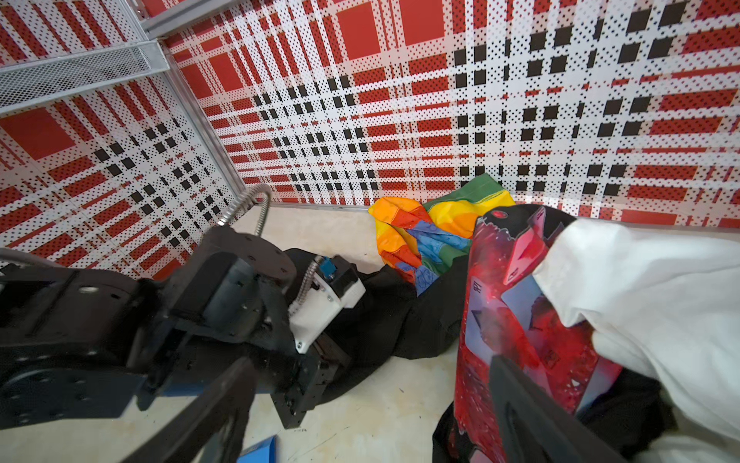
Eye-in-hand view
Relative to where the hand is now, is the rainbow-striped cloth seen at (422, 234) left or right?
From what I can see, right.

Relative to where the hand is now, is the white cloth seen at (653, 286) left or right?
From what I can see, right.

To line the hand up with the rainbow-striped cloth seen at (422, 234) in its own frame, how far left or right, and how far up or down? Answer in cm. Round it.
The gripper should go 10 cm right and 15 cm down.

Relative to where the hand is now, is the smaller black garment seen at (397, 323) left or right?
From what I can see, right.

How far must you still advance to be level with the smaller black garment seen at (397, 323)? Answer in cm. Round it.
Approx. 22 cm.

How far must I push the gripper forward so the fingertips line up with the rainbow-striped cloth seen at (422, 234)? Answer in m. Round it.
Around 0.37 m to go.

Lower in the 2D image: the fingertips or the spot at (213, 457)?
In the 2D image, the spot at (213, 457) appears lower than the fingertips.

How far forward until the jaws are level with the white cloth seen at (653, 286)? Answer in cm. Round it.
Approximately 6 cm.

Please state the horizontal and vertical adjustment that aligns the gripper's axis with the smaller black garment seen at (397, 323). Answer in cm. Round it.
The in-plane displacement from the gripper axis to the smaller black garment seen at (397, 323) amounts to 4 cm right and 21 cm down.

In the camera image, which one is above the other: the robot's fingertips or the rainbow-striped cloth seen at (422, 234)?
The rainbow-striped cloth seen at (422, 234) appears above the robot's fingertips in the camera image.

